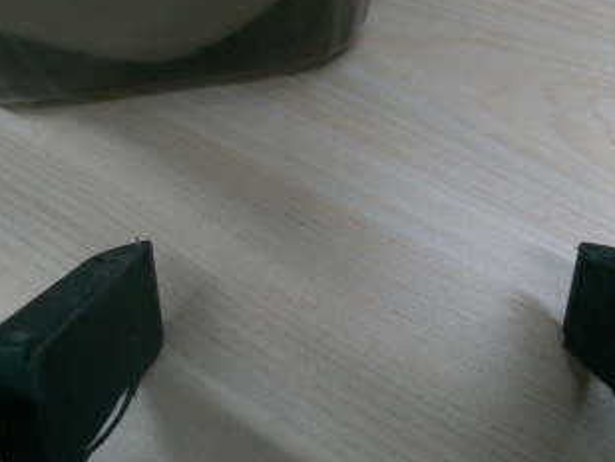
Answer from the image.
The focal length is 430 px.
Prompt: Compute the depth of pixel x=592, y=212 in camera coordinates. A rough figure will do.
Response: roughly 4 inches

Prompt: Please estimate how far pixel x=359, y=291 lies from pixel x=146, y=315. A rough figure will do.
Response: roughly 2 inches

Prompt: What's the depth of pixel x=359, y=291 in this frame? A rough figure will do.
Response: roughly 4 inches

